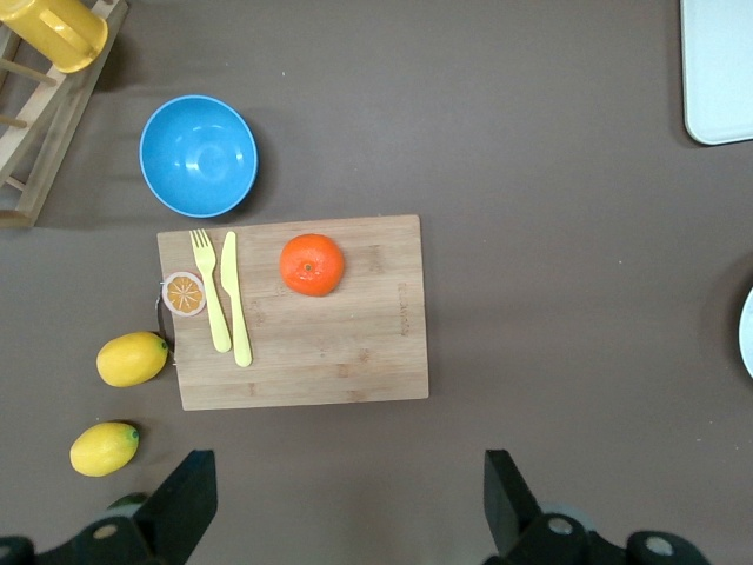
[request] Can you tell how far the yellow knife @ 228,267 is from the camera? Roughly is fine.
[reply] roughly 571 mm
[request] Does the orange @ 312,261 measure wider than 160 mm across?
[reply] no
